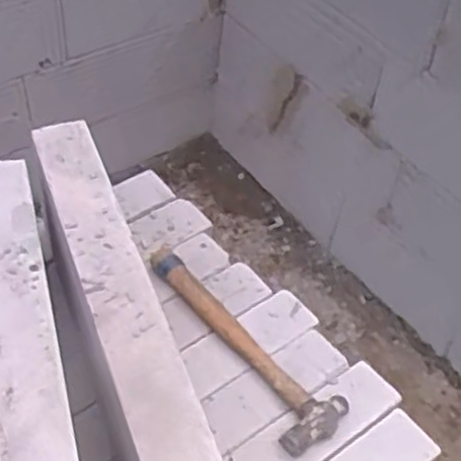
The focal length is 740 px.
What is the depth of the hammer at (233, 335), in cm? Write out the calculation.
Edges: (150, 266), (338, 425)
Physical span across the line of sight ≈ 32.2 cm
Span in pixels = √((338 − 150)² + (425 − 266)²) = 246 px
Distance from the camera = focal length × physical span / span in pixels = 740 × 32.2 / 246 = 96.9 cm
